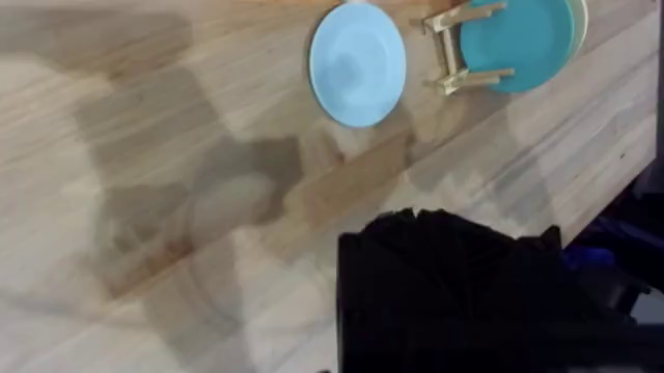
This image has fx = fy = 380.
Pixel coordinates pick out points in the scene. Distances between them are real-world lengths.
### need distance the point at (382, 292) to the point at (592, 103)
Approx. 68.7cm

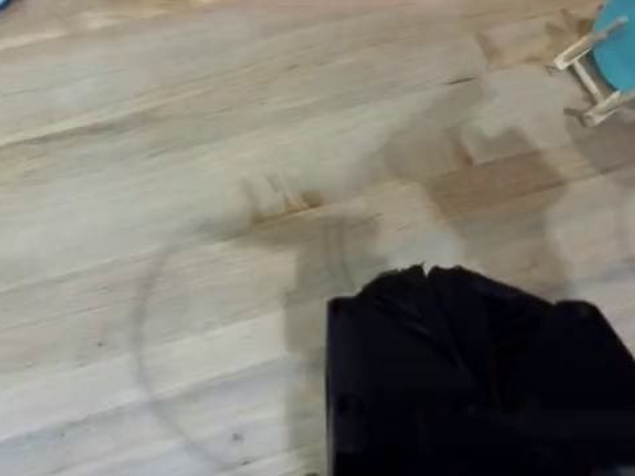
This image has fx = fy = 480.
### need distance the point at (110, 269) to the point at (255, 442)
Approx. 22.5cm

